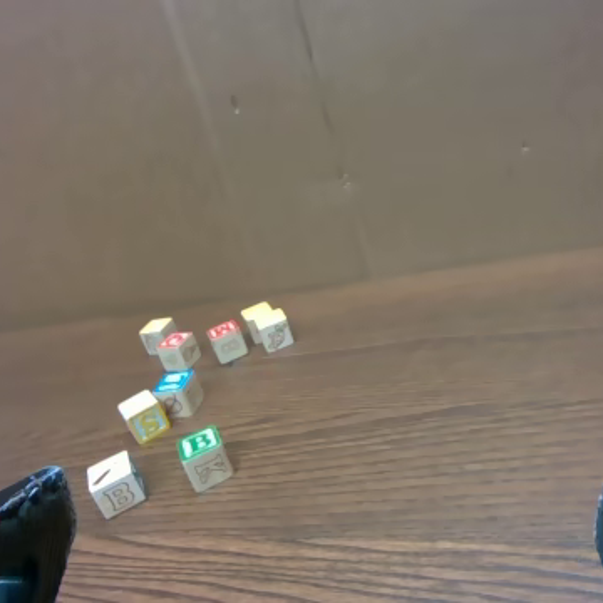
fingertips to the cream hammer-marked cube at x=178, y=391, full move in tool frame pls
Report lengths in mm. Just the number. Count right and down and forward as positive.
(-137, 199, 326)
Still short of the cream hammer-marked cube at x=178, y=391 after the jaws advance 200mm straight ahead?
Yes
